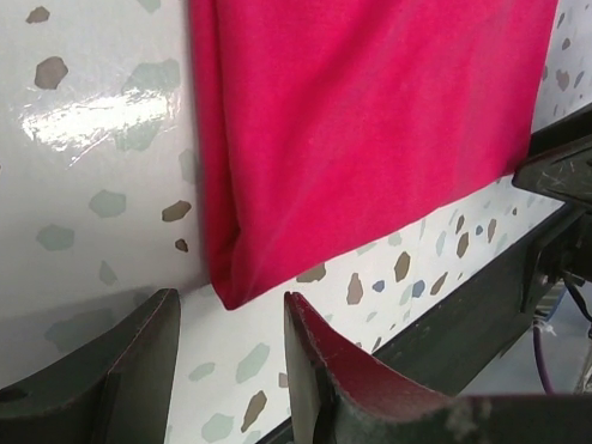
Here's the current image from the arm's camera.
Operator: How far away along the pointing direction is the pink cloth at x=369, y=61 from the gripper fingertips? A rough figure will do.
Robot: approx. 0.06 meters
Operator: What left-right shift would put the TCP in line with the pink cloth at x=369, y=61? A rough figure will do.
Robot: 0.05 meters to the right
